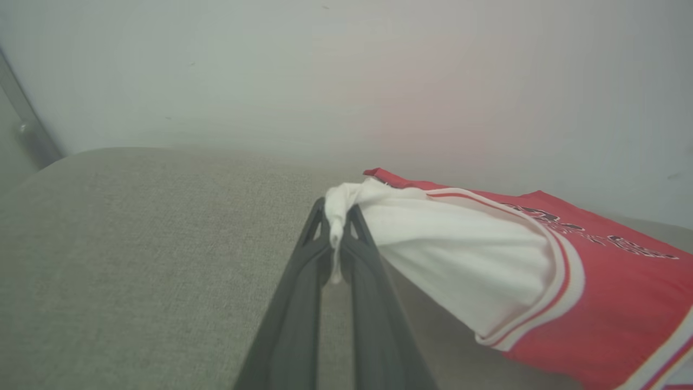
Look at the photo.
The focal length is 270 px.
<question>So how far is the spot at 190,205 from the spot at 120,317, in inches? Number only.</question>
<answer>4.8</answer>
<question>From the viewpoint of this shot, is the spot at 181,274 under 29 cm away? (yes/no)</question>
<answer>yes</answer>
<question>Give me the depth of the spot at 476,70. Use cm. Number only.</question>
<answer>42.8</answer>
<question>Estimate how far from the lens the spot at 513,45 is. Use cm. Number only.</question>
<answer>40.0</answer>
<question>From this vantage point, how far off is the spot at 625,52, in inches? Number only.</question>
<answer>15.3</answer>
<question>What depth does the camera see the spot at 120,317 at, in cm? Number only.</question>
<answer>18.2</answer>
